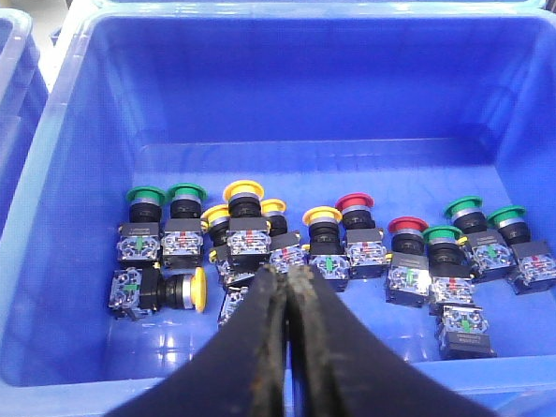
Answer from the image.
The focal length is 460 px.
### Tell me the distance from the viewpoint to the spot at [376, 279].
The spot at [376, 279] sits about 16.9 inches away.

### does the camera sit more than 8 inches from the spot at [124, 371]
Yes.

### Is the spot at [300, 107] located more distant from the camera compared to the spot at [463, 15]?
Yes.

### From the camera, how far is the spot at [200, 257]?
Estimated at 16.3 inches.

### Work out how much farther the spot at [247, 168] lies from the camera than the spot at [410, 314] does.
That's about 3.6 inches.

